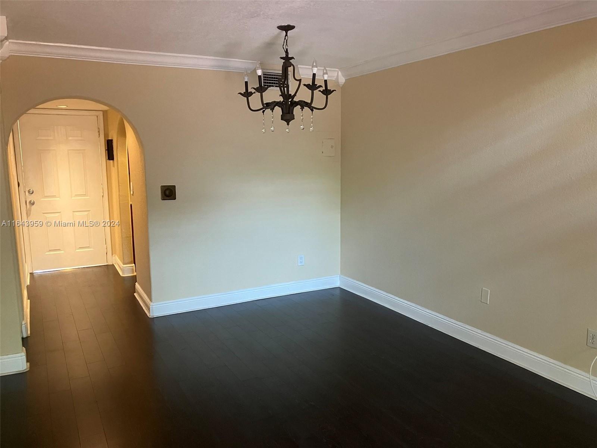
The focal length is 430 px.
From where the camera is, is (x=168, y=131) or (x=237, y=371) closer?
(x=237, y=371)

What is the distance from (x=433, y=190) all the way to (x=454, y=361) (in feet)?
4.59

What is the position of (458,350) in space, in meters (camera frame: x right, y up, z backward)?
(1.26, -0.99, -3.38)

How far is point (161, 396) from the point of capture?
2.75 meters

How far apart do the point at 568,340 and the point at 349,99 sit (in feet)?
9.90

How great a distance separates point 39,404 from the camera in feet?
8.71

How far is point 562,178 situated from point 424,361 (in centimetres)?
158

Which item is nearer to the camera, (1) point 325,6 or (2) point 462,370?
(1) point 325,6

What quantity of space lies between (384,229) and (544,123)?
1789 mm

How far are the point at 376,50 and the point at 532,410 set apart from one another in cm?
295

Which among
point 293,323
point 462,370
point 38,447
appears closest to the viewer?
point 38,447

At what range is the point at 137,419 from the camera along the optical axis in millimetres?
2506

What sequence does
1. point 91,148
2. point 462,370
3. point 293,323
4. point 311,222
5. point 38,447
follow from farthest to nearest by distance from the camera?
point 91,148
point 311,222
point 293,323
point 462,370
point 38,447

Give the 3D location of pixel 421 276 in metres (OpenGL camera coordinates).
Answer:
(1.12, -0.47, -3.91)

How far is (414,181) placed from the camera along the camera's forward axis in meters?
3.88

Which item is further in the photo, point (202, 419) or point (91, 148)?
point (91, 148)

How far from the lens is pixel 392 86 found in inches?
159

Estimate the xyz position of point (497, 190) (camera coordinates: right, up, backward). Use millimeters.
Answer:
(1456, 247, -3158)

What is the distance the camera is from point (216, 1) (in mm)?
2455

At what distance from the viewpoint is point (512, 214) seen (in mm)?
3072

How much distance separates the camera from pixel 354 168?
4.63 metres

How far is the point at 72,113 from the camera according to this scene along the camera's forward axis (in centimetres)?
582

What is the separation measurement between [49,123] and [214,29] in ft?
12.5
